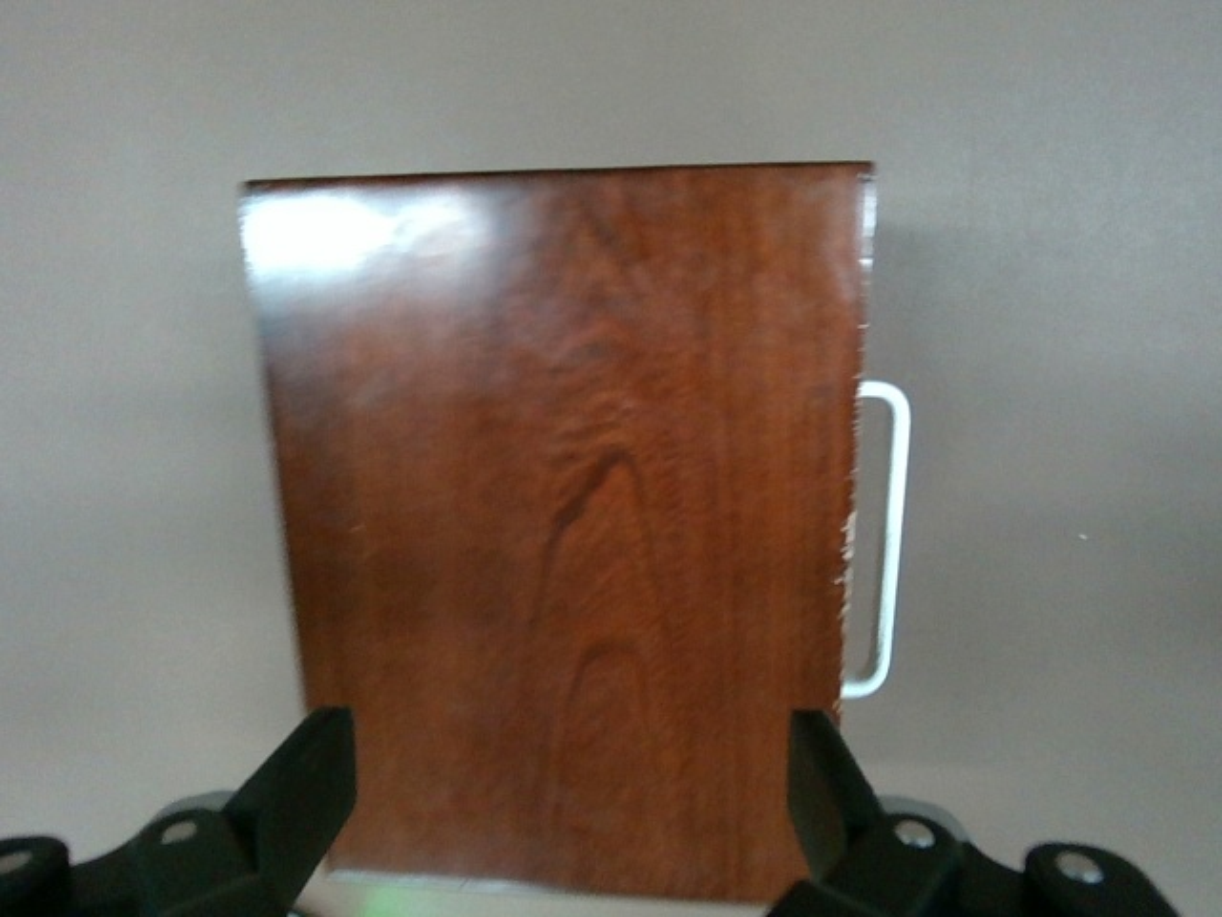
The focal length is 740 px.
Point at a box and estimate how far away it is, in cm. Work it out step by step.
Pixel: (573, 516)
Edge pixels: (287, 545), (848, 531)
Span in the image = sqrt((848 - 287)^2 + (545 - 531)^2) = 561 px
Actual span: about 25.3 cm
Distance = focal length * actual span / span in the image = 740 * 25.3 / 561 = 33.4 cm
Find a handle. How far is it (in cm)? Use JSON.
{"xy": [894, 537], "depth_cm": 52.8}
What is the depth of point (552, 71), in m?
0.480
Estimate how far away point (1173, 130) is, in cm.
45.3
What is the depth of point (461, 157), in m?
0.498
